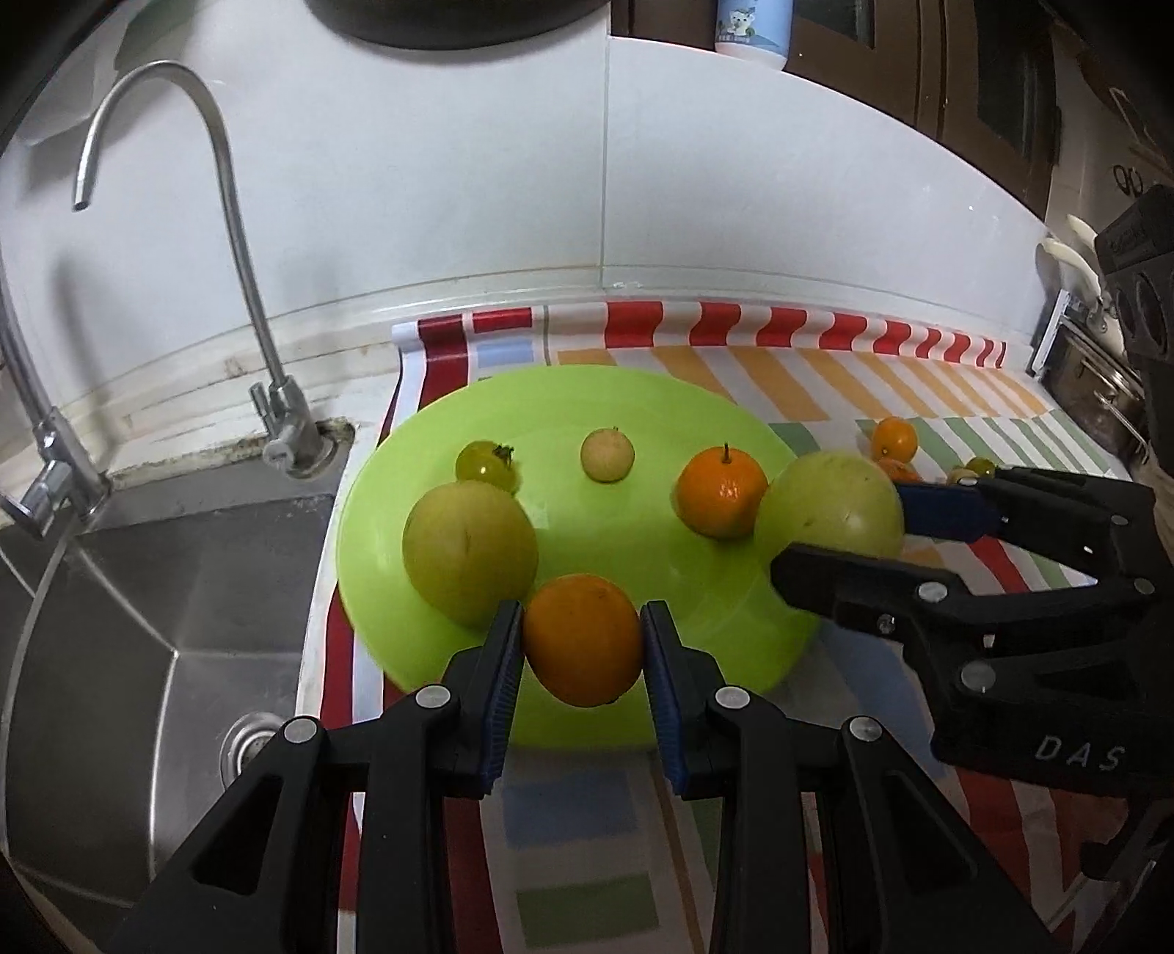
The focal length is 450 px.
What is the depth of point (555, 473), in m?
0.225
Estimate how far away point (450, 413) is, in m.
0.240
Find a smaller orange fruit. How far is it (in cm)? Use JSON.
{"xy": [894, 439], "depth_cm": 22.8}
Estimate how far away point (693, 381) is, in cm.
30.3
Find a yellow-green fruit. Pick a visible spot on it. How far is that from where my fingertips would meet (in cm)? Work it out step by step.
Where the fingertips would meet: at (580, 616), depth ≈ 13.1 cm
Yellow-green fruit: at (470, 544), depth ≈ 13.9 cm
Ahead = object depth - fingertip depth = 13.9 - 13.1 = 0.8 cm
Right of the fingertips ≈ -3.5 cm
Down from the fingertips ≈ -2.0 cm
Total distance = √(ahead² + right² + down²) = √(0.8² + (-3.5)² + (-2.0)²) = 4.1 cm
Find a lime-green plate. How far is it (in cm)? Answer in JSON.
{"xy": [621, 531], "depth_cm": 19.9}
